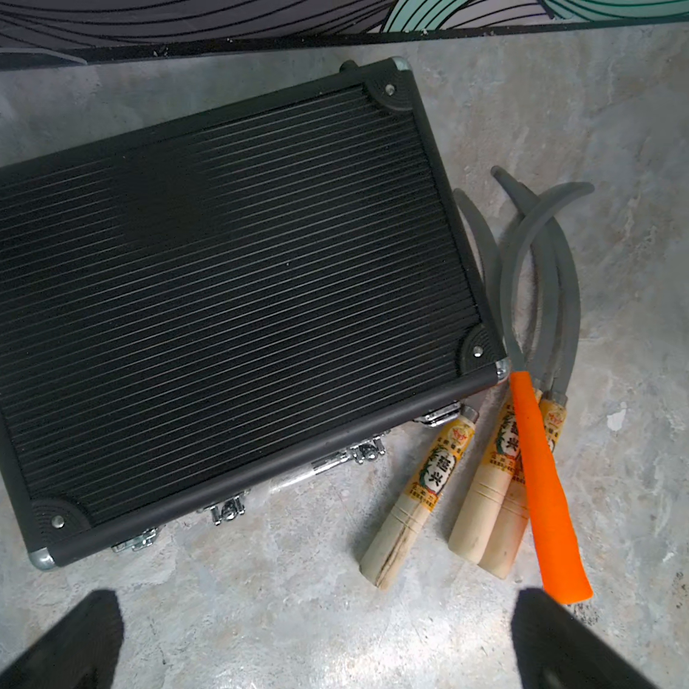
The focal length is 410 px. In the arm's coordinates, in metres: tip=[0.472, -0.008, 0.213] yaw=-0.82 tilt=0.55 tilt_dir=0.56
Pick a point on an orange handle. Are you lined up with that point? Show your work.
Orange handle: at (548, 493)
Where the gripper would land: (282, 467)
Error right in the image ≈ 0.180 m
Error up in the image ≈ -0.014 m
Image right, in the arm's axes = (cos(yaw), sin(yaw)) = (cos(-0.82), sin(-0.82)) = (0.682, -0.731)
Image up, in the arm's axes = (-sin(yaw), cos(yaw)) = (0.731, 0.682)
Move = error right · image right + error up · image up = 0.180 · (0.682, -0.731) + (-0.014) · (0.731, 0.682) = (0.113, -0.141) m
Target = tip + move = (0.472, -0.008) + (0.113, -0.141) = (0.585, -0.149) m
Length of the move = √(0.113² + (-0.141)²) = 0.181 m
Lined up (within 0.02 m)? 0.181 ≥ 0.02, so no
